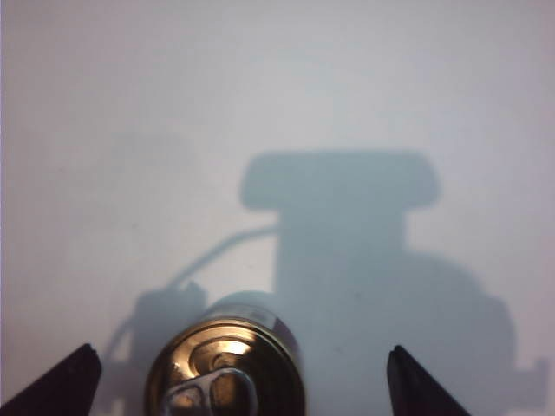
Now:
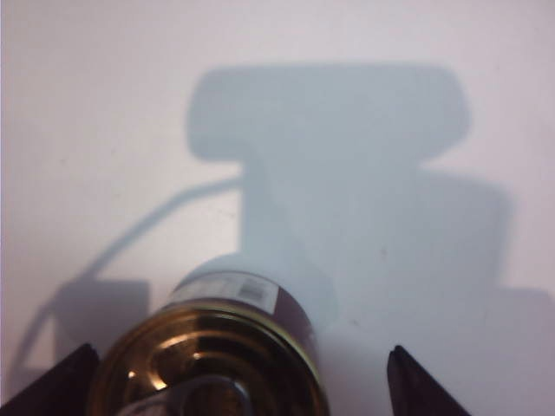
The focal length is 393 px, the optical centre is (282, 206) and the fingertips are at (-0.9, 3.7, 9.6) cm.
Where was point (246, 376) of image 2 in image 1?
[253, 372]
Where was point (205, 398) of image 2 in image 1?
[225, 384]
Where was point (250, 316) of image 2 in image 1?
[257, 329]
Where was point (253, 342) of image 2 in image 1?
[260, 348]
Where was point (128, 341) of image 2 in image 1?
[176, 342]
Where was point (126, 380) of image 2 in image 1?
[172, 369]
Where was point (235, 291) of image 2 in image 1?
[247, 314]
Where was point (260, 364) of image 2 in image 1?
[263, 363]
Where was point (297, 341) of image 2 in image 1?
[288, 348]
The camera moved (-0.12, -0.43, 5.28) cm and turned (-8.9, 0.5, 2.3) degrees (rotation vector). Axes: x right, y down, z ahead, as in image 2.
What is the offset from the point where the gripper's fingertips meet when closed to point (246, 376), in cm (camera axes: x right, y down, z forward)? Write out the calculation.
Same point in image 1: (253, 372)
Lens distortion: small
Without the rotation = (253, 372) rotated by (8.9, -0.5, -2.3) degrees = (256, 305)
Parallax in y = 305 - 376 = -71 px
Pixels from centre = 305 - 206 = 99 px
Depth = (focal length · move down - pixels from centre · move ahead) / parallax = (393 · (-0.43) - 99 · 5.28) / (-71) = (-168.99 - 522.72) / (-71) = -691.71 / (-71) = 9.7 cm
Right of the camera = (x - centre x) · depth / focal length = (246 - 282) · 9.7 / 393 = -0.9 cm
Down from the camera = (y - centre y) · depth / focal length = (376 - 206) · 9.7 / 393 = 4.2 cm
From the fingertips = (right, down, depth) - fingertips = (-0.9, 4.2, 9.7) - (-0.9, 3.7, 9.6) = (0.0, 0.5, 0.1) cm
Would closing now pinch that exact spot? yes
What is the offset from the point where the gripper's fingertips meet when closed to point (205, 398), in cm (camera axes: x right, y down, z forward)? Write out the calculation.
Same point in image 1: (225, 384)
Lens distortion: small
Without the rotation = (225, 384) rotated by (8.9, -0.5, -2.3) degrees = (230, 317)
Parallax in y = 317 - 398 = -81 px
Pixels from centre = 317 - 206 = 111 px
Depth = (focal length · move down - pixels from centre · move ahead) / parallax = (393 · (-0.43) - 111 · 5.28) / (-81) = (-168.99 - 586.08) / (-81) = -755.07 / (-81) = 9.3 cm
Right of the camera = (x - centre x) · depth / focal length = (205 - 282) · 9.3 / 393 = -1.8 cm
Down from the camera = (y - centre y) · depth / focal length = (398 - 206) · 9.3 / 393 = 4.5 cm
From the fingertips = (right, down, depth) - fingertips = (-1.8, 4.5, 9.3) - (-0.9, 3.7, 9.6) = (-0.9, 0.8, -0.3) cm
Would closing now pinch that exact spot? yes
